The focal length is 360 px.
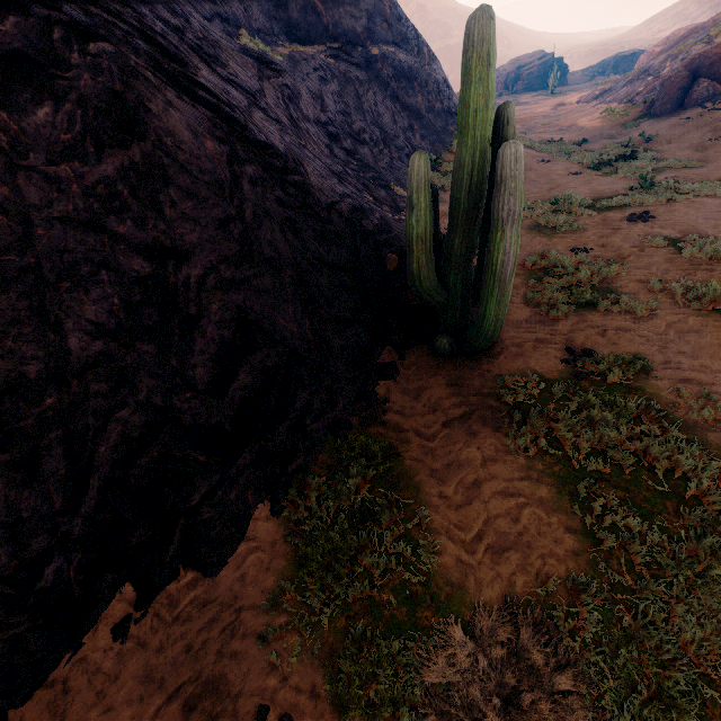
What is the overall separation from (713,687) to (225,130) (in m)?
7.26

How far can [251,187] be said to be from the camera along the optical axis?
15.6ft

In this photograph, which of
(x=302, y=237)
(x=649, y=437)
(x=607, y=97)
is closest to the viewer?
(x=649, y=437)

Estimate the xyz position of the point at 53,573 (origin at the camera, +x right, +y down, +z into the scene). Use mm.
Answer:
(-2713, 1886, 3186)

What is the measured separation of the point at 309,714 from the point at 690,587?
129 inches

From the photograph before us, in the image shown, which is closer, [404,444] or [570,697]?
[570,697]

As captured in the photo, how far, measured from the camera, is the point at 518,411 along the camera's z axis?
15.5ft

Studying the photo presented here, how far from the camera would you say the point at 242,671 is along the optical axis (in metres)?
2.90

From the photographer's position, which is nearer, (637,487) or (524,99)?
(637,487)

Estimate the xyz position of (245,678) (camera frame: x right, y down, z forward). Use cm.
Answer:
(-92, 253, 287)

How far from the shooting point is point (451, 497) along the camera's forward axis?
3838 mm

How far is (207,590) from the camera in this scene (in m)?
3.42

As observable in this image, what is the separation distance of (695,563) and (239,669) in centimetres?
397

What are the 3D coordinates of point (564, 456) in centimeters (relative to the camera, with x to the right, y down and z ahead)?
(238, 112, 419)

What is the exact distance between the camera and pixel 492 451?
14.0 ft

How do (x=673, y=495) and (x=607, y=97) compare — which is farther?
(x=607, y=97)

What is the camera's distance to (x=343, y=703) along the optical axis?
2645mm

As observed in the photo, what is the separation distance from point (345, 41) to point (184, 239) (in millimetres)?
18060

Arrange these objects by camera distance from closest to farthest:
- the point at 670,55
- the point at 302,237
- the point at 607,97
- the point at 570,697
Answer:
the point at 570,697
the point at 302,237
the point at 670,55
the point at 607,97

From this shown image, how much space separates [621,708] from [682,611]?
930mm

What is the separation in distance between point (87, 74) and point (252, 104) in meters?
4.55

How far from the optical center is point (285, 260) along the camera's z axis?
192 inches

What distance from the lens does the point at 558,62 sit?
59.9 metres
